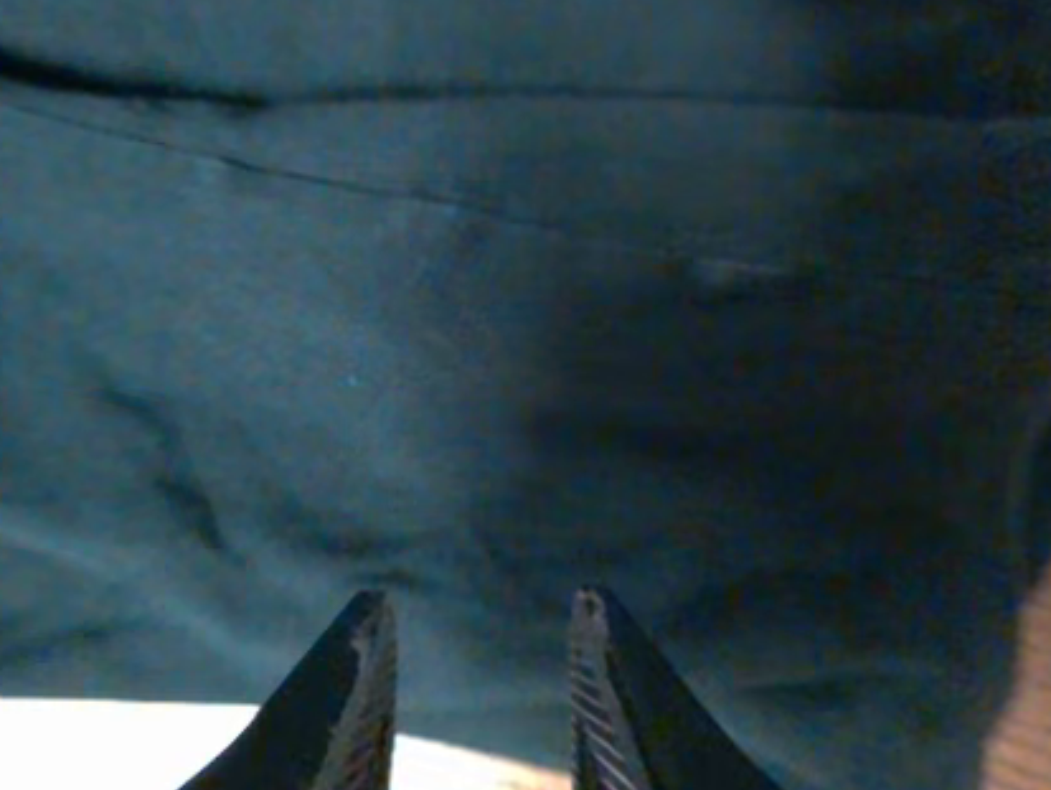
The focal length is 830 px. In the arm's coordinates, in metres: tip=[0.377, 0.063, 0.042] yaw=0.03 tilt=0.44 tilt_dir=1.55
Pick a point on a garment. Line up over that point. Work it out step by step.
Garment: at (475, 255)
Spot straight below the gripper: (476, 548)
Gap right in the picture ≈ 0.000 m
Gap up in the picture ≈ 0.053 m
Picture right, in the arm's axes = (cos(yaw), sin(yaw)) = (cos(0.03), sin(0.03)) = (1.000, 0.030)
Picture up, in the arm's axes = (-sin(yaw), cos(yaw)) = (-0.030, 1.000)
Move = gap right × picture right + gap up × picture up = 0.000 × (1.000, 0.030) + 0.053 × (-0.030, 1.000) = (-0.002, 0.053) m
Goal = tip + move = (0.377, 0.063) + (-0.002, 0.053) = (0.375, 0.116) m
Distance to move = √((-0.002)² + 0.053²) = 0.053 m
Lined up before the move (within 0.02 m)? 0.053 ≥ 0.02, so no
